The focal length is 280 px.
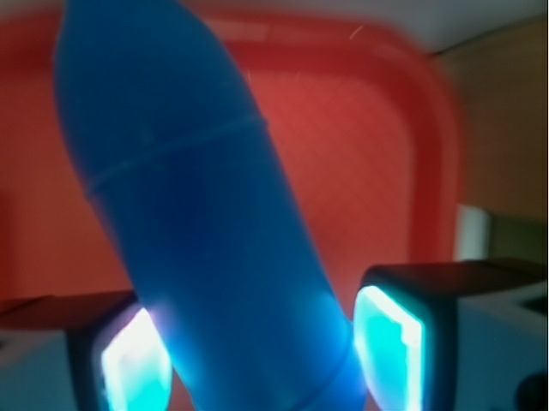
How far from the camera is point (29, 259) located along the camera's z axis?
115mm

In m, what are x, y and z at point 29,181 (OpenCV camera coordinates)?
(-0.097, -0.012, 0.112)

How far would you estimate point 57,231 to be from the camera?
0.383 ft

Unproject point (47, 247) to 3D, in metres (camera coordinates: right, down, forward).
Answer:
(-0.092, 0.017, 0.116)

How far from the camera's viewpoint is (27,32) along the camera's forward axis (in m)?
0.095

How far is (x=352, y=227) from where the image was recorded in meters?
0.138

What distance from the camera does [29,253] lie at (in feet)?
0.377

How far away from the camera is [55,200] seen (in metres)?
0.115

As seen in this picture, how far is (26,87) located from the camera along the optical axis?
0.105 m

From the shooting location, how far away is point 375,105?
132 millimetres

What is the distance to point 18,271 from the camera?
4.51 inches
